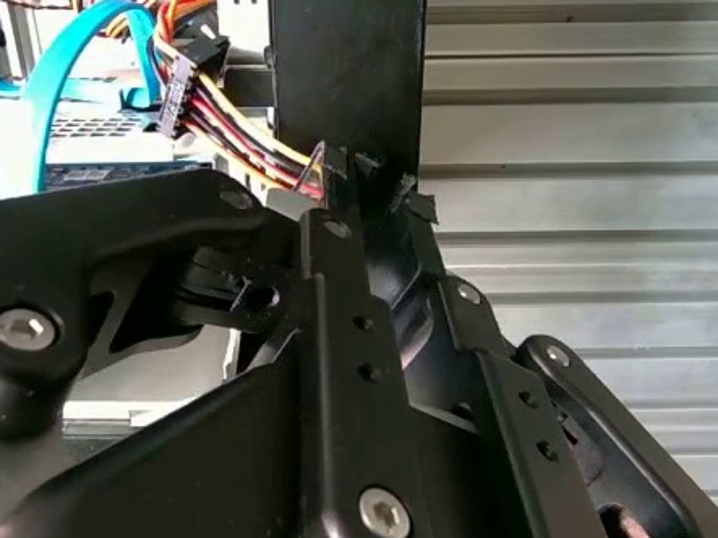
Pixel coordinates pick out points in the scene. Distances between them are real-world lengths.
- Q: distance between the spot at pixel (106, 23) and the spot at pixel (566, 162)?
- roughly 25.9cm
- The spot at pixel (106, 23) is how far from the camera?
- roughly 15.5cm
- how much further is the spot at pixel (545, 323) than the spot at pixel (321, 439) from the cam
- roughly 32.1cm
- Find the depth of the spot at pixel (535, 349).
- roughly 12.3cm
- How far does the spot at pixel (566, 162) lie from the point of view of this shot?
- roughly 34.8cm
- Estimate the camera's range to the spot at pixel (96, 198).
- roughly 9.3cm
- Tell me the distance from the viewpoint to the spot at pixel (653, 506).
- roughly 10.0cm
